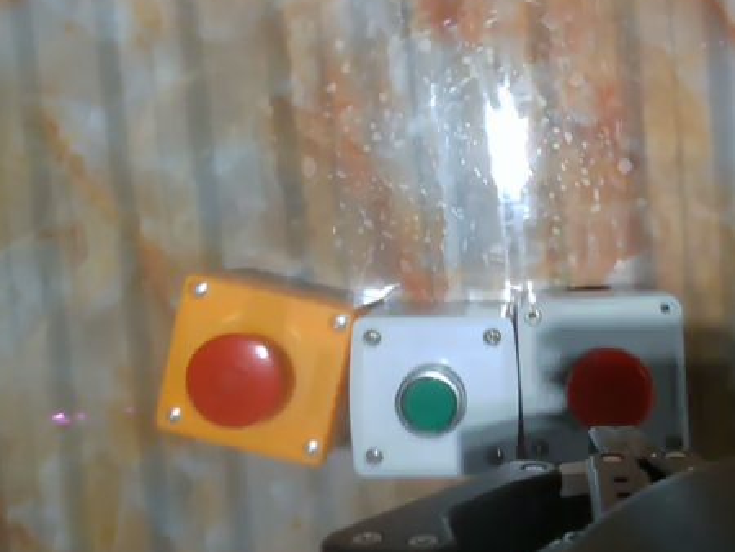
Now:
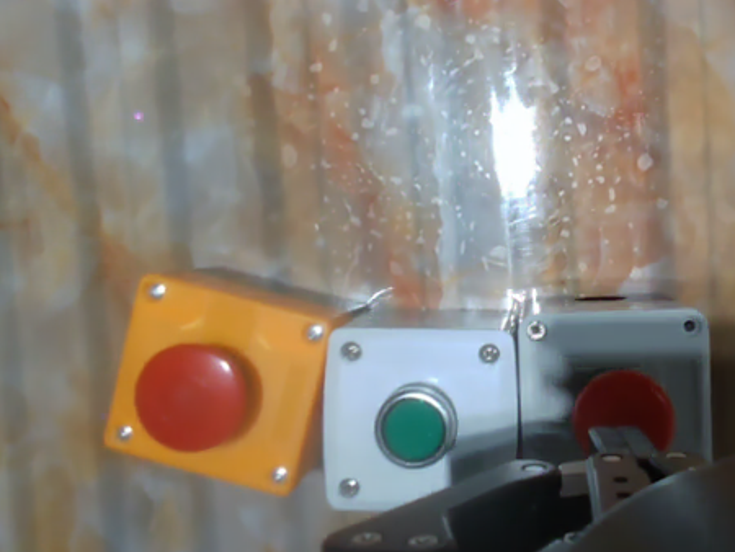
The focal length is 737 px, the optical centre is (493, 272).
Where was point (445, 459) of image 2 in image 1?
[456, 431]
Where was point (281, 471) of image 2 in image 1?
[313, 444]
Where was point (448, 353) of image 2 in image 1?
[456, 337]
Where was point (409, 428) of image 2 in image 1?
[424, 403]
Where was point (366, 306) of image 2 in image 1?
[380, 300]
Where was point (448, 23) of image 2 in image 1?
[447, 46]
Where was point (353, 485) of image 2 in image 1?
[377, 455]
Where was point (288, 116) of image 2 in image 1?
[306, 132]
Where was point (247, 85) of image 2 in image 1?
[269, 105]
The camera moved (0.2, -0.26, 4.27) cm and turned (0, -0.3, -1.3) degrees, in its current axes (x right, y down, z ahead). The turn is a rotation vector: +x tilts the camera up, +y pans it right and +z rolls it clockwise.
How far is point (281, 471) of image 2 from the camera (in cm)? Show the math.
Same point in image 1: (313, 444)
Lens distortion: small
Without the rotation = (313, 444) rotated by (0, 0.3, 1.3) degrees = (313, 440)
Disparity in x = 313 − 281 = 32 px
Pixels from centre = 313 − 493 = -180 px
Depth = (focal length × move right − pixels from centre × move ahead) ÷ disparity = (737 × 0.2 − (-180) × 4.27) ÷ 32 = (147.4 − (-768.6)) ÷ 32 = 916 ÷ 32 = 28.6 cm
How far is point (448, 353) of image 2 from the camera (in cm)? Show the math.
Same point in image 1: (456, 337)
Lens distortion: small
Without the rotation = (456, 337) rotated by (0, 0.3, 1.3) degrees = (458, 336)
Disparity in y = 336 − 353 = -17 px
Pixels from centre = 336 − 272 = 64 px
Depth = (focal length × move down − pixels from centre × move ahead) ÷ disparity = (737 × (-0.26) − 64 × 4.27) ÷ (-17) = (-191.62 − 273.28) ÷ (-17) = -464.9 ÷ (-17) = 27.3 cm
